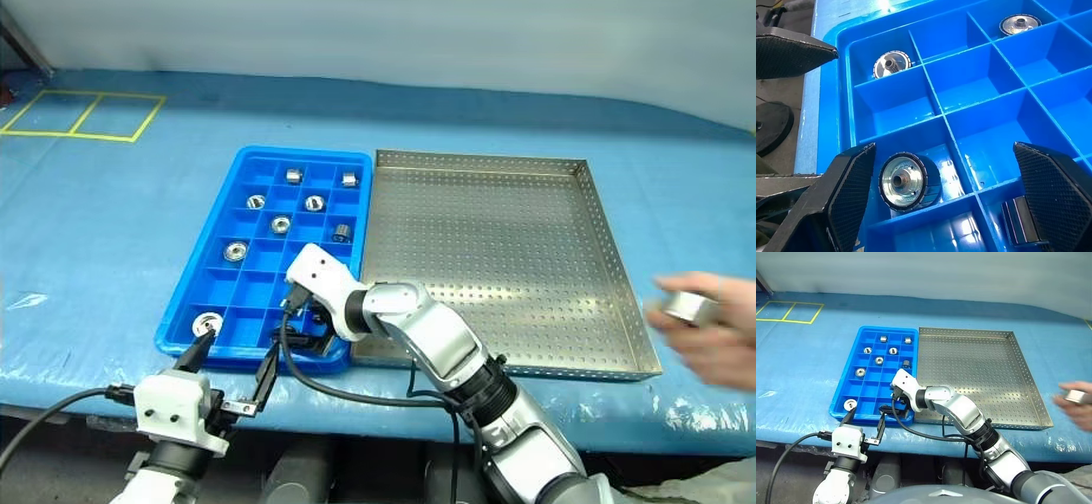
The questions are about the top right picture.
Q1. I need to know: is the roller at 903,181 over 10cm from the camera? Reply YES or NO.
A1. YES

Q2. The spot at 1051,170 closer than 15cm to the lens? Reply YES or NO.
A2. YES

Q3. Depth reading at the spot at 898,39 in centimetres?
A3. Depth: 18.6cm.

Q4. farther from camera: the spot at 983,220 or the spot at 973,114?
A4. The spot at 973,114.

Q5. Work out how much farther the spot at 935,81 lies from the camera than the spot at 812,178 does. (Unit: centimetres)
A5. Estimated 9.0cm.

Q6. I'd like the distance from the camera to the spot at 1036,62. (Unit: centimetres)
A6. About 18.1cm.

